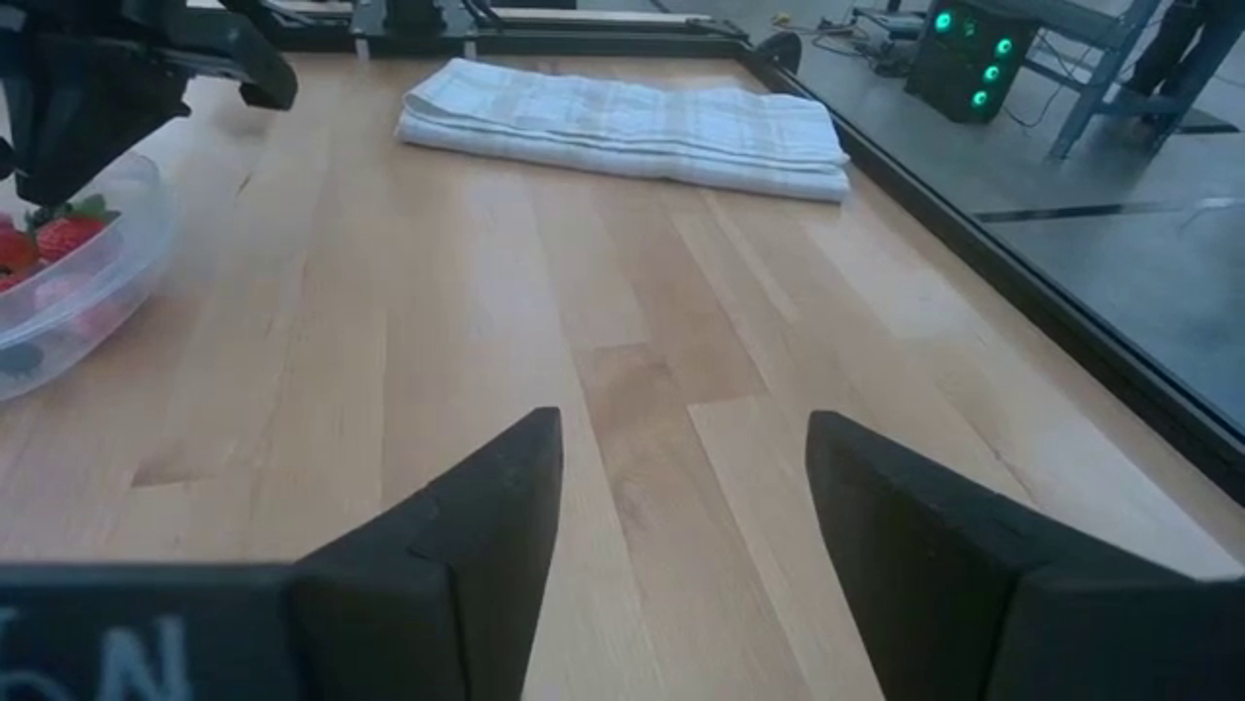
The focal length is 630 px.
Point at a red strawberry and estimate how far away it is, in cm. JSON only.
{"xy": [67, 232], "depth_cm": 30.4}
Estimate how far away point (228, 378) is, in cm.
29.0
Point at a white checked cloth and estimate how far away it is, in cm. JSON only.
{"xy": [724, 137], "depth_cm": 50.8}
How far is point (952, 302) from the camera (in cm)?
39.4
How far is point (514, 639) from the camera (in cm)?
8.1
